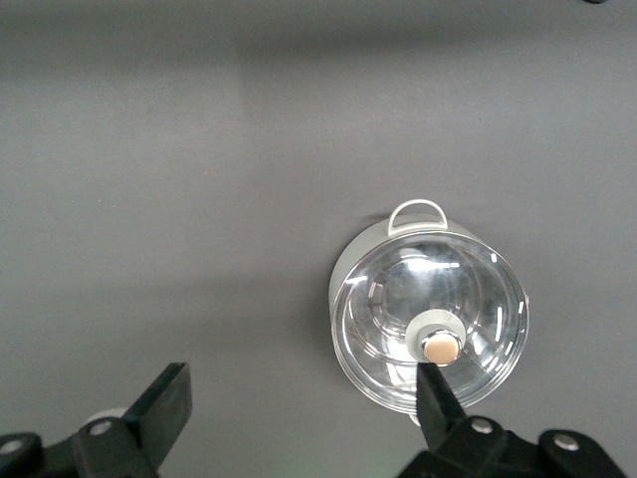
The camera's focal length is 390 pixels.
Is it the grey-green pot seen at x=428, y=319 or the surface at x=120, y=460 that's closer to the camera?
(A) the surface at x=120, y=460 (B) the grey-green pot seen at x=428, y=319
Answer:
A
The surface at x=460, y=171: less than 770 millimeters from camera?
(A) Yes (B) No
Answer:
A
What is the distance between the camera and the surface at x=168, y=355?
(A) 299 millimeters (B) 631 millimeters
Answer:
B
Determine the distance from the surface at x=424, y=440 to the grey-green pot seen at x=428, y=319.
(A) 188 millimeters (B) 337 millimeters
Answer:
B
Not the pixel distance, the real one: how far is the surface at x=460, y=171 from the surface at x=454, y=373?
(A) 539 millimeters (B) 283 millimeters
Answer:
B
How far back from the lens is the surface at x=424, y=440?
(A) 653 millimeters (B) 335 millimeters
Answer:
A
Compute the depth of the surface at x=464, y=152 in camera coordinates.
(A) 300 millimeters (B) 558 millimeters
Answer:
B
